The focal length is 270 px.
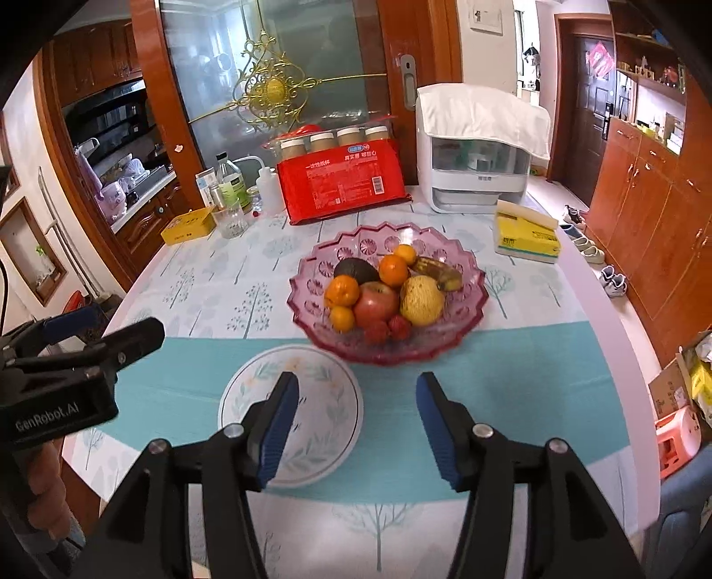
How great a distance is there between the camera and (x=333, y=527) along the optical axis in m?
0.227

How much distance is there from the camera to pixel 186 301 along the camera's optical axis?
503 millimetres

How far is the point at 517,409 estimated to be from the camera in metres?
0.287

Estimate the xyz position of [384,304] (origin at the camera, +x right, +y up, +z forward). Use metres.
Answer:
(0.036, 0.003, 0.360)

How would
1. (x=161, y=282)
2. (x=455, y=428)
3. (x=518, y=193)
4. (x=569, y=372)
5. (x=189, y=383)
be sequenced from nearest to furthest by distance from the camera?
(x=455, y=428)
(x=569, y=372)
(x=189, y=383)
(x=518, y=193)
(x=161, y=282)

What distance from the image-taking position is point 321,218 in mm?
616

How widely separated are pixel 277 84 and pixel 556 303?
828mm

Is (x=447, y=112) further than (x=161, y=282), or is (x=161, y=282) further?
(x=161, y=282)

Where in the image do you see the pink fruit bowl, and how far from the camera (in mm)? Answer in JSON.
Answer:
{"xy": [312, 285], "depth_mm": 410}

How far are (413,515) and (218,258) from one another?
2.078 ft

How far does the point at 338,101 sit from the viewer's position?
0.580 metres

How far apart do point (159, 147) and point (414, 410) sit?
2.417 meters

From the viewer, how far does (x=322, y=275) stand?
429 millimetres

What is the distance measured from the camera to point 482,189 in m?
0.511

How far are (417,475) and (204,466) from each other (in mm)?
271

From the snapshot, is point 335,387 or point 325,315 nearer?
point 335,387

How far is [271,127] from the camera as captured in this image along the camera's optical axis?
62.6 cm

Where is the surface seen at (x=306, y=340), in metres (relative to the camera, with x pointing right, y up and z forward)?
(-0.076, -0.051, 0.404)

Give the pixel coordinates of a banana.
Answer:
[438,272]
